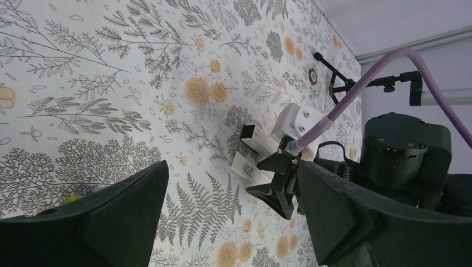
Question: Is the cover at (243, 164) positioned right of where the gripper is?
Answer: Yes.

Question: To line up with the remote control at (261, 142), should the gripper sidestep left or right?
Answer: right

